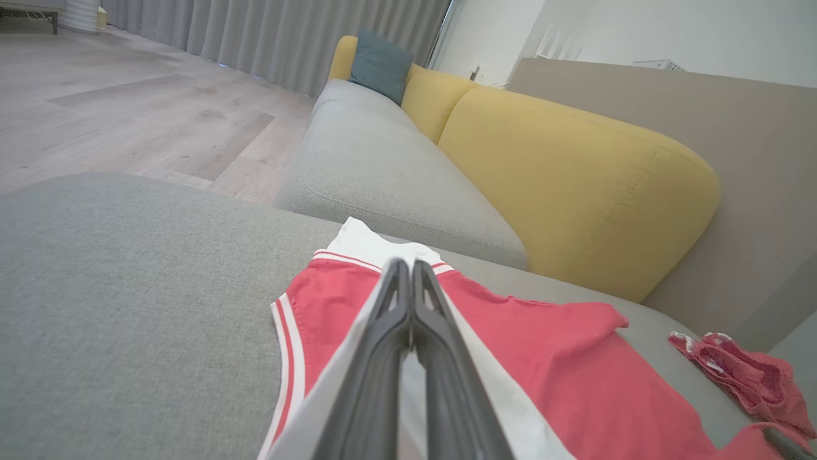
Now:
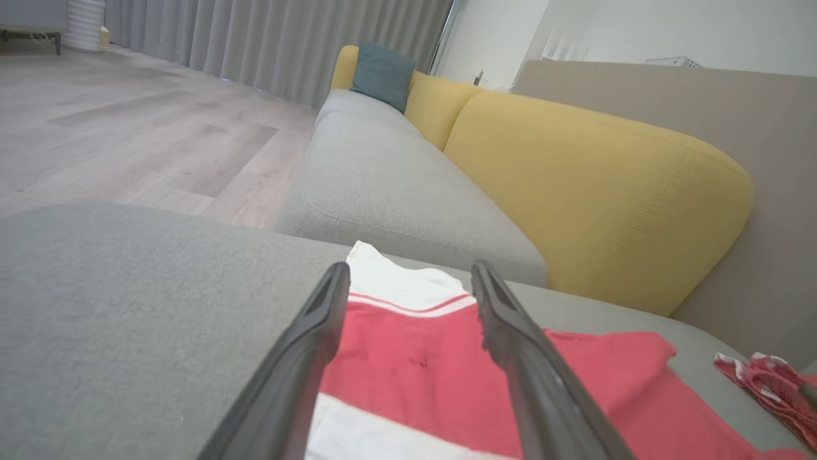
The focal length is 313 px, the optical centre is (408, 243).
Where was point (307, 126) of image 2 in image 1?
[304, 114]
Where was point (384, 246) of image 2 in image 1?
[374, 226]
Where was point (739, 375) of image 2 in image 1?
[688, 350]
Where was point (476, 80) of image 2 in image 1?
[472, 75]
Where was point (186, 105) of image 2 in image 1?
[184, 90]
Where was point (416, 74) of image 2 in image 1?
[414, 67]
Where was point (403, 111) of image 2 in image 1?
[400, 103]
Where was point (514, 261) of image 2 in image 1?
[495, 246]
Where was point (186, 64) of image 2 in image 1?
[184, 48]
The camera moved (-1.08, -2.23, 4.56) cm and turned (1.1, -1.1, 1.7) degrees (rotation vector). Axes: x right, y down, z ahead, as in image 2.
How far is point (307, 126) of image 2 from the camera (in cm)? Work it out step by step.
Same point in image 1: (304, 114)
Lens distortion: small
With the camera's turn undone = (304, 114) rotated by (-1.1, 1.1, -1.7) degrees = (308, 125)
Parallax in x = 308 - 307 = 1 px, too small to triangulate
Estimated depth ~ 250.3 cm
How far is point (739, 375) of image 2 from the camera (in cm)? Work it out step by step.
Same point in image 1: (688, 350)
Lens distortion: too large to triangulate
Estimated depth ~ 39.0 cm
